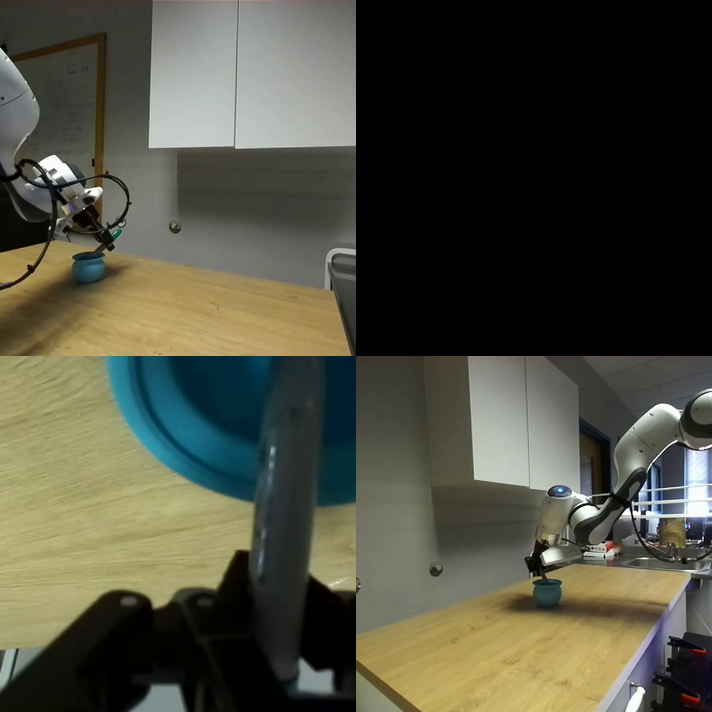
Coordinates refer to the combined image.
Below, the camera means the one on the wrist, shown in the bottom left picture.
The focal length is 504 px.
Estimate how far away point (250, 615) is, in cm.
12.6
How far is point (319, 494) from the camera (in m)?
0.150
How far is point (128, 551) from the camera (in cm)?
33.2
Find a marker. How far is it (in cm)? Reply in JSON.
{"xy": [289, 457], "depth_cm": 11.5}
